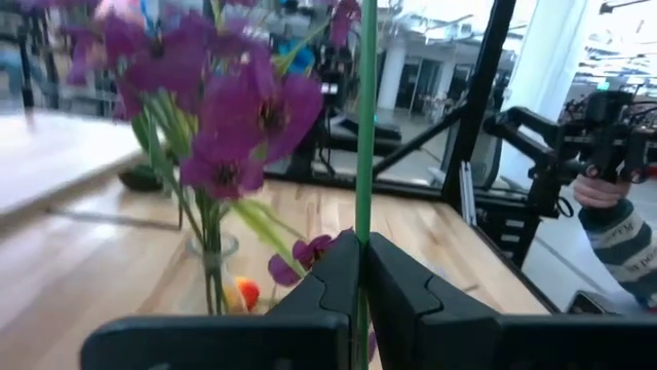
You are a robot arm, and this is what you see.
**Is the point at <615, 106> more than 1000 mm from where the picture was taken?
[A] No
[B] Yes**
A

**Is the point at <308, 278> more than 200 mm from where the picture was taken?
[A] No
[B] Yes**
A

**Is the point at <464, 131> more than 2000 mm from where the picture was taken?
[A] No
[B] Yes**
A

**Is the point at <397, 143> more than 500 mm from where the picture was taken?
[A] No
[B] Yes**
B

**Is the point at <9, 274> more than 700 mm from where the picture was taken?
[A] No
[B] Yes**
A

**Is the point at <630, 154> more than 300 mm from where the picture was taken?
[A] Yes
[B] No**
A

